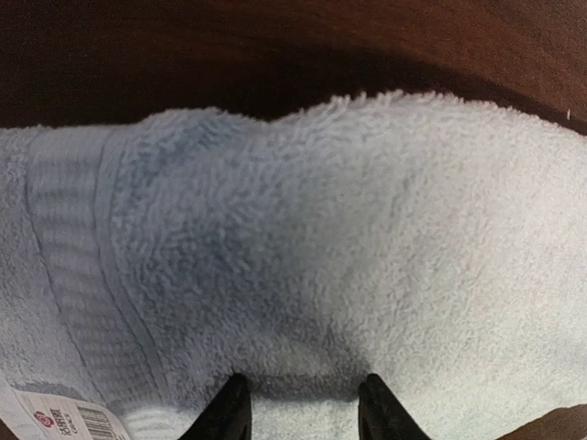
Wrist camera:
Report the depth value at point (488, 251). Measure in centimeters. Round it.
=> Somewhere near 9 cm.
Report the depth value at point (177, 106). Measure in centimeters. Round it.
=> Somewhere near 7 cm.
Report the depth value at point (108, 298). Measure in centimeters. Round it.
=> Somewhere near 8 cm.
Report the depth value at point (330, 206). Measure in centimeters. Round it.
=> Somewhere near 8 cm.
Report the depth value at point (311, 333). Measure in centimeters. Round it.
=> Somewhere near 8 cm.
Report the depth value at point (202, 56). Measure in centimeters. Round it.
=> Somewhere near 6 cm.
